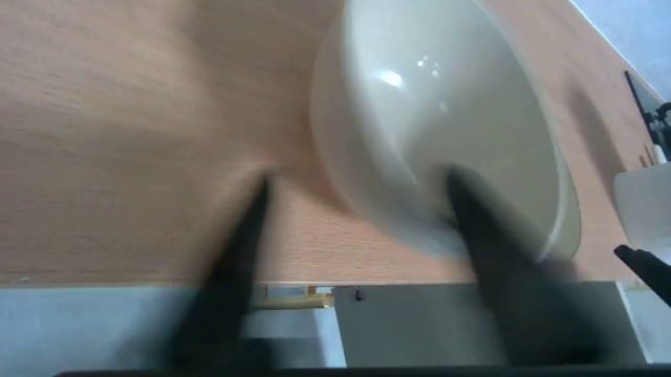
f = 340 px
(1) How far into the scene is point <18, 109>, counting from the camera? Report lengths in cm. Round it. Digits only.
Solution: 9
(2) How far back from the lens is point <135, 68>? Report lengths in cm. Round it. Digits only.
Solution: 12
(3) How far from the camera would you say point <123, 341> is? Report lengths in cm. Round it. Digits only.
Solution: 71
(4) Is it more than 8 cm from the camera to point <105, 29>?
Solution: yes
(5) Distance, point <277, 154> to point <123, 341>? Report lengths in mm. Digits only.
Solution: 777
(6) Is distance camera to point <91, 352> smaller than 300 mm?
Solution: no
